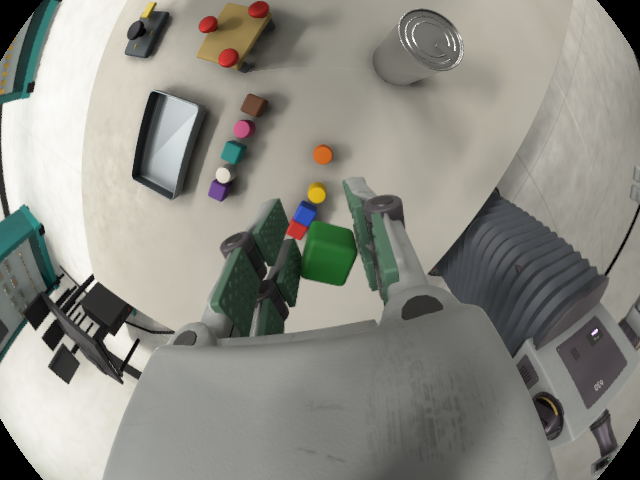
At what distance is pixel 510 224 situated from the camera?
509 mm

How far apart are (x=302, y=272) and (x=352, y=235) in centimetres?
3.9

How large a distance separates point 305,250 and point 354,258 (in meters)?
0.030

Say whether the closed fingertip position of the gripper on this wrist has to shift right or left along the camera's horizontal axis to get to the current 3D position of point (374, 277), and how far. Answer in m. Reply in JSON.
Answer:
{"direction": "right", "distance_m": 0.027}

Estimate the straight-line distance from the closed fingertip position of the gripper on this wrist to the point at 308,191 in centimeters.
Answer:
22.2

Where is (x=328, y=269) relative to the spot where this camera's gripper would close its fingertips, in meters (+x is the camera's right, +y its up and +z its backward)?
(0.004, -0.019, -0.001)

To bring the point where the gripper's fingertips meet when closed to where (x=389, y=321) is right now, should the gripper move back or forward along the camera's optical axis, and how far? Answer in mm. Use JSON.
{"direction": "back", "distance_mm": 92}

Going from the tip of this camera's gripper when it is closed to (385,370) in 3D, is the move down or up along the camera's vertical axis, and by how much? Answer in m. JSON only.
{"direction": "down", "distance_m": 0.021}

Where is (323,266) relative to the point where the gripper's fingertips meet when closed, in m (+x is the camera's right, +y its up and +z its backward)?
(0.001, -0.017, 0.000)

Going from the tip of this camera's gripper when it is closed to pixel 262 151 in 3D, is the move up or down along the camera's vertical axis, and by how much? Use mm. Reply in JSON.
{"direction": "up", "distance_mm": 140}

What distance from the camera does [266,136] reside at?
31.4 centimetres

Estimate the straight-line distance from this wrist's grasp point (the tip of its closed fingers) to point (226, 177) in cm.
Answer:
26.1

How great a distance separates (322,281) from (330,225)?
1.43 inches

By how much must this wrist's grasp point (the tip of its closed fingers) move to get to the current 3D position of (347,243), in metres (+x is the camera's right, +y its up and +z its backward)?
(0.015, -0.004, 0.001)

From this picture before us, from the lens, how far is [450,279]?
0.842 meters

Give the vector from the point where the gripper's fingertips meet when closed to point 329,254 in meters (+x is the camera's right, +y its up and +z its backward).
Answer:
(0.005, -0.010, 0.004)

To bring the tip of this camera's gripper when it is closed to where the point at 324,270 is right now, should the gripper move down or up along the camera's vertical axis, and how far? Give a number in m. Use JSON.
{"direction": "down", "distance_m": 0.020}

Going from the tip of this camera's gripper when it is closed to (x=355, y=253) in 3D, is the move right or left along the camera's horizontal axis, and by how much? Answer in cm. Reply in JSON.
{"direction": "right", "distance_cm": 2.0}

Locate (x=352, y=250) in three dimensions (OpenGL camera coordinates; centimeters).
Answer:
(1.9, -0.6, -12.5)

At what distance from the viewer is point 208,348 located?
1.60 inches
